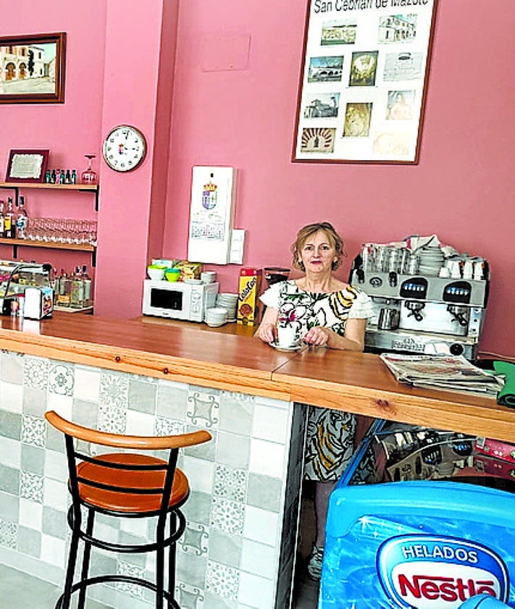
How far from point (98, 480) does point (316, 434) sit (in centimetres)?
97

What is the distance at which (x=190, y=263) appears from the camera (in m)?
3.87

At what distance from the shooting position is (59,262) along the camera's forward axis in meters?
4.41

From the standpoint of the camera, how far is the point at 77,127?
4262 mm

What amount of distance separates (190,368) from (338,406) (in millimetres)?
476

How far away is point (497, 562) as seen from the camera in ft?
4.26

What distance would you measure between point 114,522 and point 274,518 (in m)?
0.62

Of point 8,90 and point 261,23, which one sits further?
point 8,90

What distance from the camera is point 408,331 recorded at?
10.1 ft

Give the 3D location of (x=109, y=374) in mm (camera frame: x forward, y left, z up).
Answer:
(2066, 515, -245)

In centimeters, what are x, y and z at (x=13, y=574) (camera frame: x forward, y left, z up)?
(226, 93, -103)

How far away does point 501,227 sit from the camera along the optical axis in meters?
3.28

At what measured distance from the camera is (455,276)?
3.02 metres

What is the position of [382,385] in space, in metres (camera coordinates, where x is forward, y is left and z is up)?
(1.69, -0.36, -0.23)

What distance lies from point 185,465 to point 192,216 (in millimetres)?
2275

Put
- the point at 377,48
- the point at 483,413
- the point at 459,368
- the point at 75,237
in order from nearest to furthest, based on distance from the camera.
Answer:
the point at 483,413
the point at 459,368
the point at 377,48
the point at 75,237

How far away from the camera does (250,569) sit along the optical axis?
1.90 meters

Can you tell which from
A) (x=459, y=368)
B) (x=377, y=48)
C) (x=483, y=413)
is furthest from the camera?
(x=377, y=48)

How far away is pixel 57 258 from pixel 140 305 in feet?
3.00

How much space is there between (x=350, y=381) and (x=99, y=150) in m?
3.14

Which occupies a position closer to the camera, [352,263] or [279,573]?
[279,573]

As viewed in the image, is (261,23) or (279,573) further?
(261,23)

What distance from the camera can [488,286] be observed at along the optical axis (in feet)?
9.91
